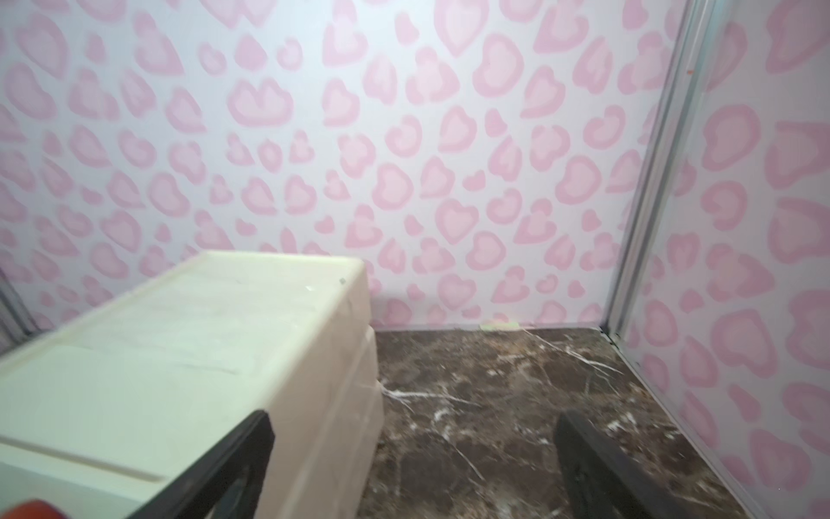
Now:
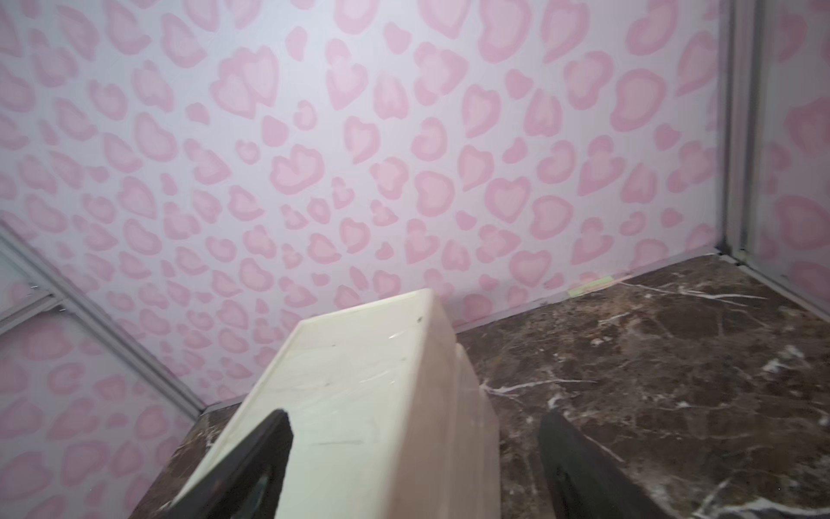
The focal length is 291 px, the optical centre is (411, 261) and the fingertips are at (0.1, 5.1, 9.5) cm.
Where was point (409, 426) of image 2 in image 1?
[298, 369]
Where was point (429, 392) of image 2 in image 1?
[329, 352]
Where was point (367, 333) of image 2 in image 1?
[276, 279]
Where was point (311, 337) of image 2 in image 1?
[215, 268]
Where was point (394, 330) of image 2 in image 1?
[312, 283]
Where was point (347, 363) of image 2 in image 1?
[248, 300]
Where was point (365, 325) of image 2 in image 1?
[277, 272]
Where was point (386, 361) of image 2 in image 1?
[293, 307]
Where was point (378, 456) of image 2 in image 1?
[252, 388]
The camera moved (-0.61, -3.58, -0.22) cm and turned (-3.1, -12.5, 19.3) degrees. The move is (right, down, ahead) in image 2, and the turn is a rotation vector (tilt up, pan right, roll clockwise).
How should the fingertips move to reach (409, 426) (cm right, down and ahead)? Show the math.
Match in image 1: (298, 369)
Lens distortion: small, but non-square pixels can throw off triangulation
Depth ≈ 19.1 cm
Right of the camera ≈ -0.1 cm
Down from the camera ≈ 10.1 cm
Offset = (right, down, depth) - fingertips = (-0.1, 10.1, 19.1) - (0.1, 5.1, 9.5) = (-0.2, 5.0, 9.6) cm
Would the fingertips close on that exact spot? no
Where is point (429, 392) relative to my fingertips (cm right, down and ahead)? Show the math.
Match in image 1: (329, 352)
Lens distortion: small, but non-square pixels can throw off triangulation
Depth ≈ 22.7 cm
Right of the camera ≈ 1.4 cm
Down from the camera ≈ 9.5 cm
Offset = (right, down, depth) - fingertips = (1.4, 9.5, 22.7) - (0.1, 5.1, 9.5) = (1.3, 4.4, 13.2) cm
Would the fingertips close on that exact spot? no
